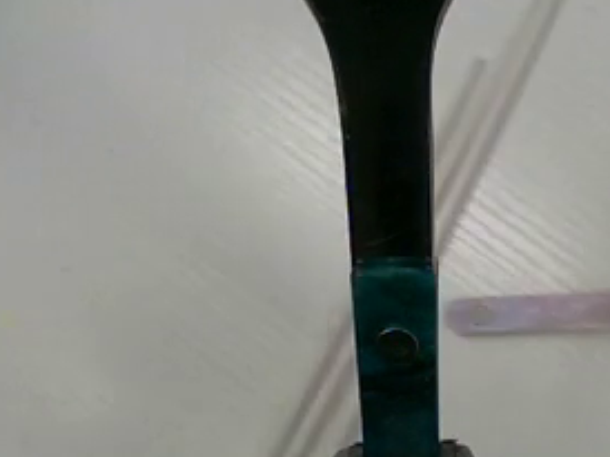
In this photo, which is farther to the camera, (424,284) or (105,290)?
(105,290)

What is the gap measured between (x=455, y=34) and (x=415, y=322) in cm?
20.8

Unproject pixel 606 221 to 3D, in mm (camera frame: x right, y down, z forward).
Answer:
(98, -3, 279)

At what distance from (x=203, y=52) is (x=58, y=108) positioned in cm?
6.1

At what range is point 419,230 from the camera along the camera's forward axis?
11.6 cm

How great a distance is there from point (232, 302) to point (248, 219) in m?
0.03

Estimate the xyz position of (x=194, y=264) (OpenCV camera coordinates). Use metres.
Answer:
(-0.039, 0.013, 0.326)

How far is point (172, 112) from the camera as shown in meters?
0.34

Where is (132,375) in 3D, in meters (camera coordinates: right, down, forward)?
(-0.062, 0.054, 0.327)

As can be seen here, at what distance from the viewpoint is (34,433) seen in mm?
336

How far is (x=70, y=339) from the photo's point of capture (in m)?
0.34

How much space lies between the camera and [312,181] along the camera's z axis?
1.038ft

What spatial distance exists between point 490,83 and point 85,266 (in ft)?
0.53

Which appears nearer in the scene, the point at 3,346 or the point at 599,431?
the point at 599,431

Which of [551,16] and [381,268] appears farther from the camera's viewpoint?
[551,16]

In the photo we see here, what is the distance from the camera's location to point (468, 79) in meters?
0.30

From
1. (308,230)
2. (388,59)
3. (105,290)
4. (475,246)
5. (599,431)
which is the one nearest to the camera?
(388,59)

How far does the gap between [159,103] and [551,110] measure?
0.14 meters

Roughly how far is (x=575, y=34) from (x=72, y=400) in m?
0.22

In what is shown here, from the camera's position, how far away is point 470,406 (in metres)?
0.28

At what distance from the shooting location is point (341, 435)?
29.6cm

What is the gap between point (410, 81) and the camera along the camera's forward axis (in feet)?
0.35

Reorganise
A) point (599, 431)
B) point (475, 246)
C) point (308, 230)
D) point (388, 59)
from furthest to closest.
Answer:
1. point (308, 230)
2. point (475, 246)
3. point (599, 431)
4. point (388, 59)
